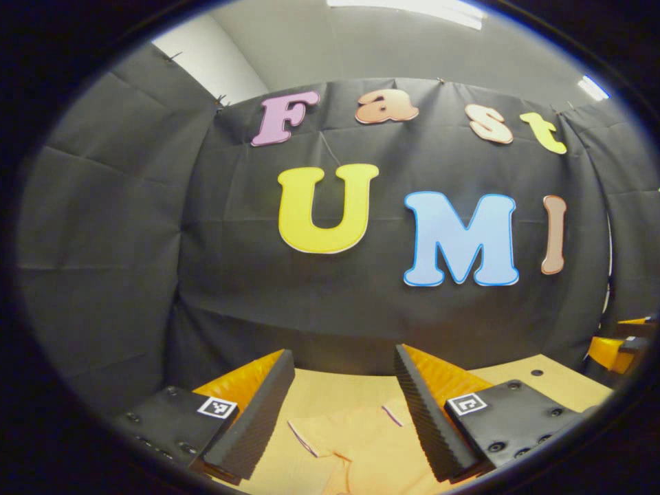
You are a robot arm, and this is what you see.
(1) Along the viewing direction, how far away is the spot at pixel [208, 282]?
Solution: Somewhere near 77.0 centimeters.
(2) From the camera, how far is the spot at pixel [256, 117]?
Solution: 86.9 centimeters or so.
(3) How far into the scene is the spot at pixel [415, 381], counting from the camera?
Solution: It's 8.8 centimeters away.
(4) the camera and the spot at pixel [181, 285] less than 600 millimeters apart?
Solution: No.
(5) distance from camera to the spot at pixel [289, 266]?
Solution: Close to 70.3 centimeters.
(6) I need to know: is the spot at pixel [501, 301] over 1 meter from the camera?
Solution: No.
